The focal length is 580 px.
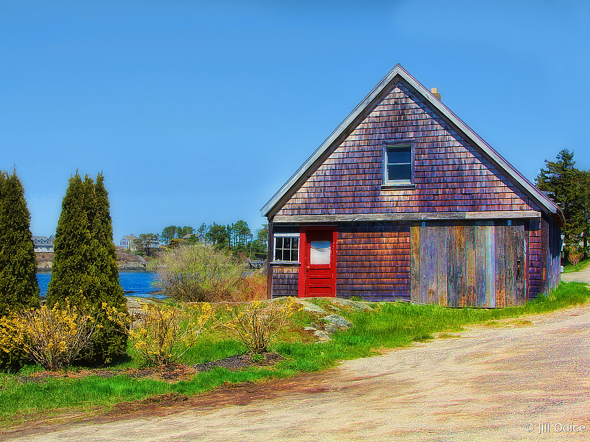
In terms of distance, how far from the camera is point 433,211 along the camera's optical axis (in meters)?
18.0

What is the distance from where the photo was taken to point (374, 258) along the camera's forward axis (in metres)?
18.4

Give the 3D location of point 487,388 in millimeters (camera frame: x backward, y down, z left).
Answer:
(-7296, 2107, -2413)

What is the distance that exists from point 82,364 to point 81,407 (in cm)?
266

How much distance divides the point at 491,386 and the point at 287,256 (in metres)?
12.2

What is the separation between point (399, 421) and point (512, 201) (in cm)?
1293

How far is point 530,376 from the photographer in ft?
25.7

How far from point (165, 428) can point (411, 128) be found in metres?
14.2

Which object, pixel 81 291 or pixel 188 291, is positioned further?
pixel 188 291

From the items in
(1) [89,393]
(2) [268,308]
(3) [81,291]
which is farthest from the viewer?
(2) [268,308]

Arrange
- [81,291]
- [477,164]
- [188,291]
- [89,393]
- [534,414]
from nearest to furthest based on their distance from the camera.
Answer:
[534,414] < [89,393] < [81,291] < [477,164] < [188,291]

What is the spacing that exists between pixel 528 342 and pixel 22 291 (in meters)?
9.21

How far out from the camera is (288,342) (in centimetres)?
1187

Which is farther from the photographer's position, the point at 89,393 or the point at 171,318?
the point at 171,318

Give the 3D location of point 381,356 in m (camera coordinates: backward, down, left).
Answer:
(-10.75, 2.51, -1.60)

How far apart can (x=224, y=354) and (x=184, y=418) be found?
160 inches

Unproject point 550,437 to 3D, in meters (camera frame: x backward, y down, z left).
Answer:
(-5.13, 1.91, -2.25)

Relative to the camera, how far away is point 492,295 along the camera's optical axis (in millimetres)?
17617

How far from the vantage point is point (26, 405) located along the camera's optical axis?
24.2 ft

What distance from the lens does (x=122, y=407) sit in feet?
24.1

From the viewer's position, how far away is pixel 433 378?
829 centimetres

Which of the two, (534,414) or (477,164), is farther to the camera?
(477,164)

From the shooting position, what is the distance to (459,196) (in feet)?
58.5
